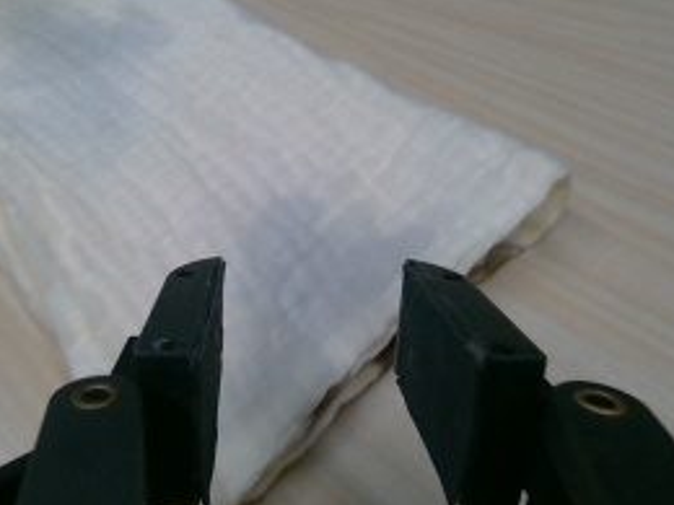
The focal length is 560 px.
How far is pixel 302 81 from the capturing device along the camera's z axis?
225mm

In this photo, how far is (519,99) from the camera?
0.723 ft

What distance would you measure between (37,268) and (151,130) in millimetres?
69

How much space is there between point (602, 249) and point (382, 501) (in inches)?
3.98

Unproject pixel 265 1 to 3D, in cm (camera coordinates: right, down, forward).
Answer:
(-3.3, -11.6, 26.0)

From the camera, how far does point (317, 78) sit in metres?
0.226

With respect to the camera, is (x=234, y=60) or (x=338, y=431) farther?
(x=234, y=60)

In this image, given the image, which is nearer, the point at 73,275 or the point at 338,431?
the point at 338,431

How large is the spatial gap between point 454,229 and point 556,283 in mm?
33

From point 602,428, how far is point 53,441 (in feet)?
0.198

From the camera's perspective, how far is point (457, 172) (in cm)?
19.8

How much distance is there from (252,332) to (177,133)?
0.090 meters

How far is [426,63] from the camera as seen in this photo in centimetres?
23.2

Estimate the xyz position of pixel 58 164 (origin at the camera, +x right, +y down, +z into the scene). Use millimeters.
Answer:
(-103, -33, 197)

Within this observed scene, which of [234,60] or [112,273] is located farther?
[234,60]

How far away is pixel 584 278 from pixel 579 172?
0.142ft

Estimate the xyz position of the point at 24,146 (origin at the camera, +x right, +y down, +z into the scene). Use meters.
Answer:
(-0.120, -0.041, 0.202)

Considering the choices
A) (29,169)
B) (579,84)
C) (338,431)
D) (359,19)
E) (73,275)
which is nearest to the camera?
(338,431)

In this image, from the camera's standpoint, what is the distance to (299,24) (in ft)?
0.815

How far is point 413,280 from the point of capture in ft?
0.315

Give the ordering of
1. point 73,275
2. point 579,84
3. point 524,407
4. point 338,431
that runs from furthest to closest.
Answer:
point 579,84
point 73,275
point 338,431
point 524,407

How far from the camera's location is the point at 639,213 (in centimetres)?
19.0

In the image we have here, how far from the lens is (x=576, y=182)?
0.646ft
